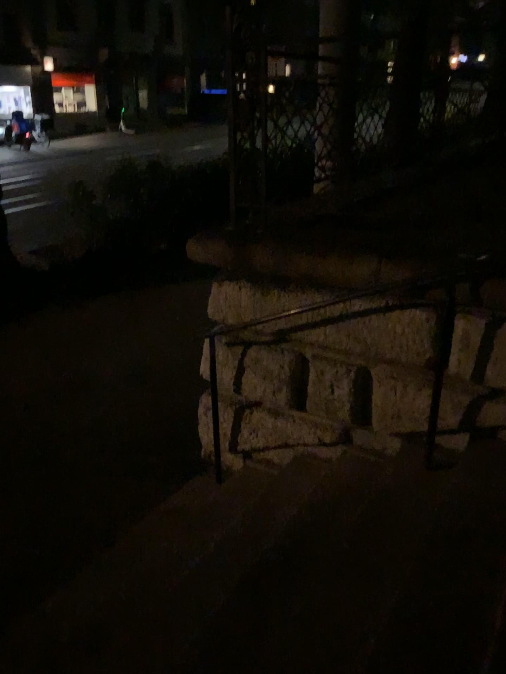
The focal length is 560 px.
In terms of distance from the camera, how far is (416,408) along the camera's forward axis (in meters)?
2.99

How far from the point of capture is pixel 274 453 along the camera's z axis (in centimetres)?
356

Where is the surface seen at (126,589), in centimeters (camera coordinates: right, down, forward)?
(-60, 125, 268)

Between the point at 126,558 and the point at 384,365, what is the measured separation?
5.64ft

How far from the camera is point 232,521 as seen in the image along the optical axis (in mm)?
2977

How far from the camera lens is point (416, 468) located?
113 inches

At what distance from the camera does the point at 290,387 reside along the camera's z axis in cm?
337

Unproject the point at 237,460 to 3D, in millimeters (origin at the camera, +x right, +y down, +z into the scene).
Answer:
(-99, 881, 3756)

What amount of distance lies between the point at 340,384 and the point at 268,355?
0.47m

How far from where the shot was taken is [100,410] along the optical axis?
4461 mm

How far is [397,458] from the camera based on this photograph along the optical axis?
3.02m

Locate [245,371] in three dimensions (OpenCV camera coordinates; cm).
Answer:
(-4, 26, 349)

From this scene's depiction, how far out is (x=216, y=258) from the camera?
129 inches

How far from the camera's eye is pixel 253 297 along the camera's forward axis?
10.9ft
